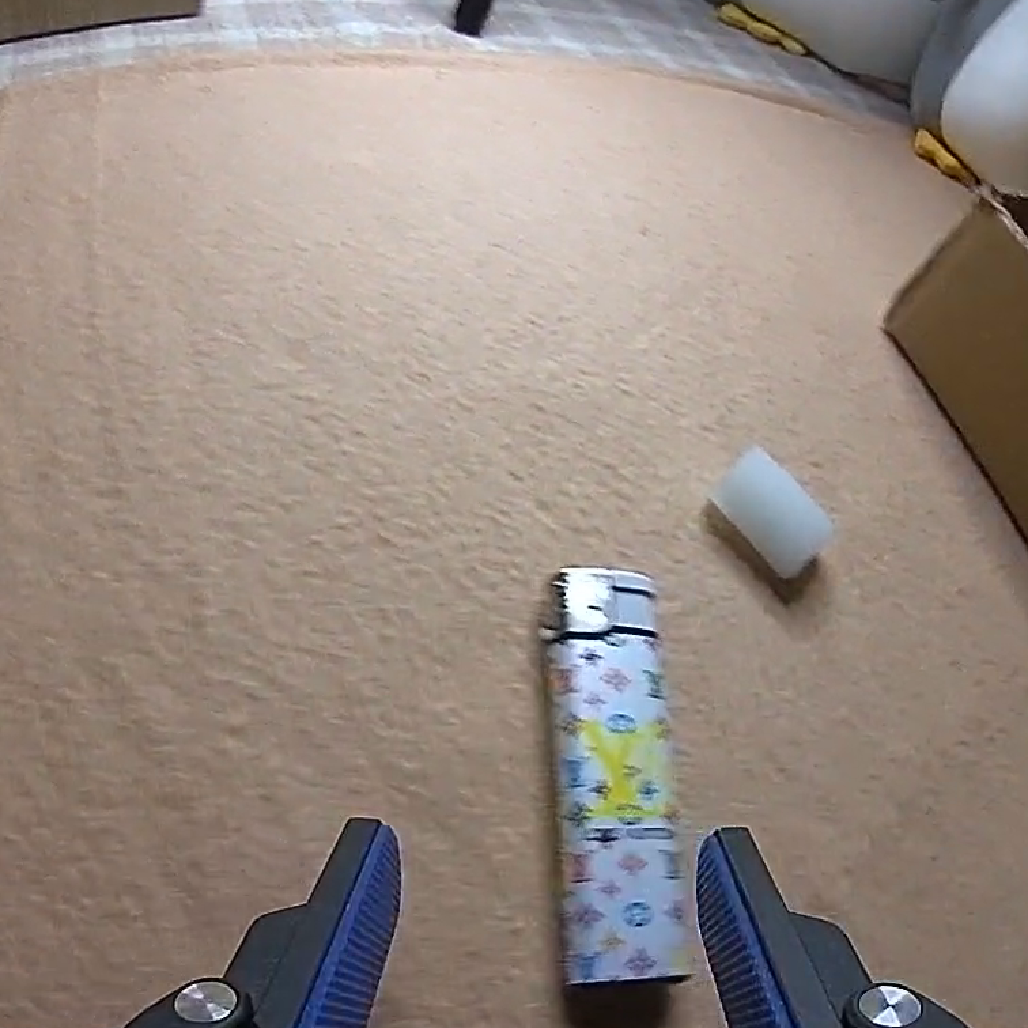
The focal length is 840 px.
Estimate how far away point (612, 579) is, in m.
0.172
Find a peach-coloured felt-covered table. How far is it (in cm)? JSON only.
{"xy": [68, 511], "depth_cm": 15.3}
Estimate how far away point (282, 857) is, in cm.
13.8
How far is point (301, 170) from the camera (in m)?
0.219
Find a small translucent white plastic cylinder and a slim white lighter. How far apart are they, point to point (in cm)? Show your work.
Small translucent white plastic cylinder: at (768, 521), depth ≈ 19.6 cm
Slim white lighter: at (619, 783), depth ≈ 15.2 cm
Gap in the image plane ≈ 6.7 cm
Depth gap = 19.6 - 15.2 = 4.4 cm
Total distance = sqrt(gap in the image plane^2 + depth gap^2) = sqrt(6.7^2 + 4.4^2) = 8.0 cm
